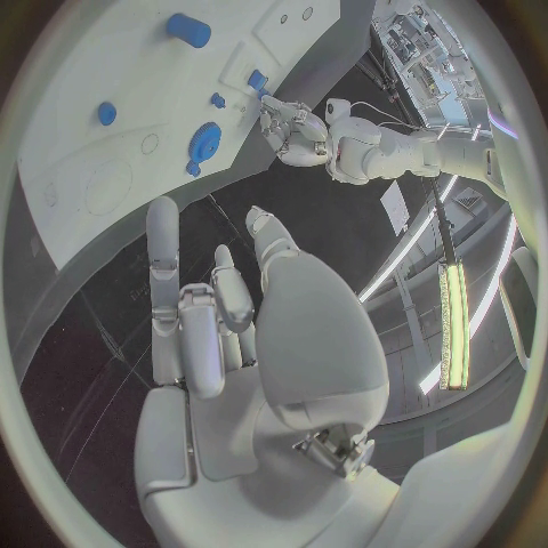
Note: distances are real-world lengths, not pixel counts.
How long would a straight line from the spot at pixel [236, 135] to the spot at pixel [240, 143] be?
42 mm.
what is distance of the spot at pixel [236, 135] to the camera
277 mm.
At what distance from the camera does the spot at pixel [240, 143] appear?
317 mm.
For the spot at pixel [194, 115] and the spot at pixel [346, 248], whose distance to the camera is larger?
The spot at pixel [346, 248].
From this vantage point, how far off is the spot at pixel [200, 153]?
201 mm.
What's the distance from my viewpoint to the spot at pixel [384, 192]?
875 mm.
